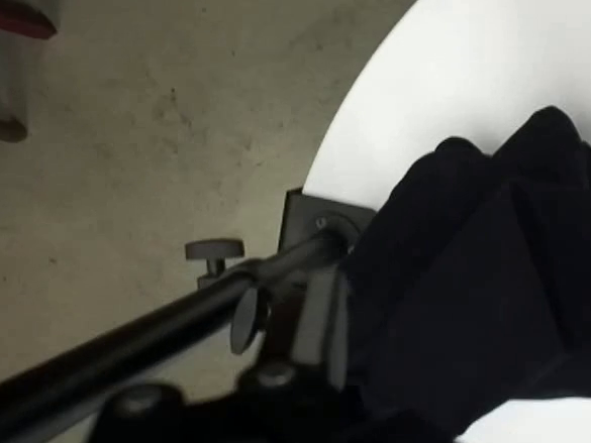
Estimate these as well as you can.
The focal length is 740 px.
What's the distance from my viewpoint to the shirt at (495, 286)? In cm, please. 33 cm
What's the distance from my viewpoint to pixel (50, 290)? In cm, please. 176 cm
Need depth of pixel (41, 341) from the camera. In cm, please. 179 cm
Which one's nearer, pixel (284, 349) or pixel (404, 442)? pixel (404, 442)
Let me know the depth of pixel (24, 64). In cm, please. 169 cm
What is the depth value of pixel (262, 204)? In cm, please. 153 cm
From this vantage point, how far off is pixel (130, 104)? In cm, please. 161 cm
